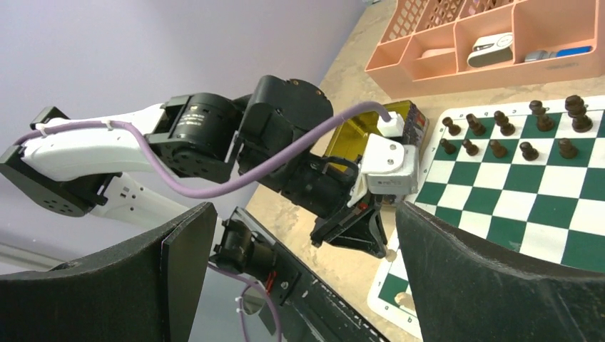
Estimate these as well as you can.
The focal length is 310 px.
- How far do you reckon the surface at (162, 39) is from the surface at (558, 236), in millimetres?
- Approx. 806 millimetres
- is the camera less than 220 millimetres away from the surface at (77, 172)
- Nope
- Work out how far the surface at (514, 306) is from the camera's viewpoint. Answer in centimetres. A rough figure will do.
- Approx. 6 centimetres
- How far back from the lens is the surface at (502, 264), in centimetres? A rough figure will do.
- Approx. 7 centimetres
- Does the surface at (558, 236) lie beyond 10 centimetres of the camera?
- Yep
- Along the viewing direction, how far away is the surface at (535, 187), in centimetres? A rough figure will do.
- Approx. 35 centimetres
